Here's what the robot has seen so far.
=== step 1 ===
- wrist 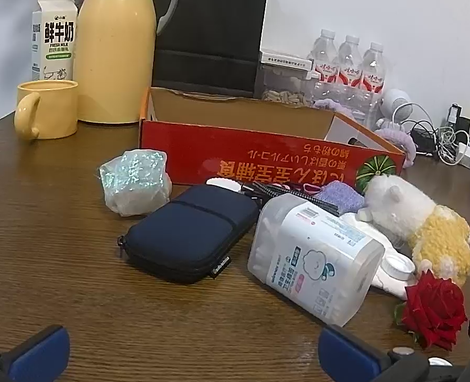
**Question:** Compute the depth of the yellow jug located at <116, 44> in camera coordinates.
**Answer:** 58.0 cm

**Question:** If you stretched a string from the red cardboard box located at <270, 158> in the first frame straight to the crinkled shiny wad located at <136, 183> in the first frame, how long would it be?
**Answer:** 16.9 cm

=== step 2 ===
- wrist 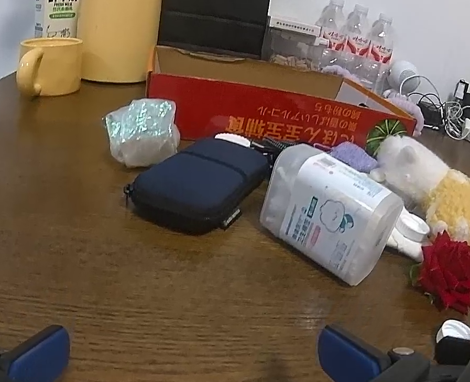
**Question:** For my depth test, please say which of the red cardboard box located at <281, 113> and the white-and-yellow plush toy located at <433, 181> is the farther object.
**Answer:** the red cardboard box

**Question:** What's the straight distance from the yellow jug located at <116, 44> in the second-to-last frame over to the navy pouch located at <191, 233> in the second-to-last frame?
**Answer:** 42.4 cm

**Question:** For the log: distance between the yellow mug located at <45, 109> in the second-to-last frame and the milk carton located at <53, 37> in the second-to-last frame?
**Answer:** 22.5 cm

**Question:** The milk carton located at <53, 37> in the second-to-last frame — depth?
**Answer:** 63.4 cm

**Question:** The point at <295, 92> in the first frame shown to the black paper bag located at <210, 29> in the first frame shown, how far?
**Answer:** 21.2 cm

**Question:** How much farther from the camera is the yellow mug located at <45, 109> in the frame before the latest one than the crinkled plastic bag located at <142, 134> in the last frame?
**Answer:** 19.2 cm

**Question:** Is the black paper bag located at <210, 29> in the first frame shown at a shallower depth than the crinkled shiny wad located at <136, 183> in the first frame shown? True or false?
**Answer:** false

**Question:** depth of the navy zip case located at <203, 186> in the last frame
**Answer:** 27.6 cm

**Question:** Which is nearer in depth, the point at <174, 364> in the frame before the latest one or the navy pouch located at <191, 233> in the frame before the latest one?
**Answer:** the point at <174, 364> in the frame before the latest one

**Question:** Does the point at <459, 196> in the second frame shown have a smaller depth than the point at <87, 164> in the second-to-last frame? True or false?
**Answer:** true

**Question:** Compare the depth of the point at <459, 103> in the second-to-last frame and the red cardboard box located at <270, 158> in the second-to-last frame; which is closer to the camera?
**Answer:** the red cardboard box located at <270, 158> in the second-to-last frame

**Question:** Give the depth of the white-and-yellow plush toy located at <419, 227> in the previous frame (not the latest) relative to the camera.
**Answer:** 33.6 cm

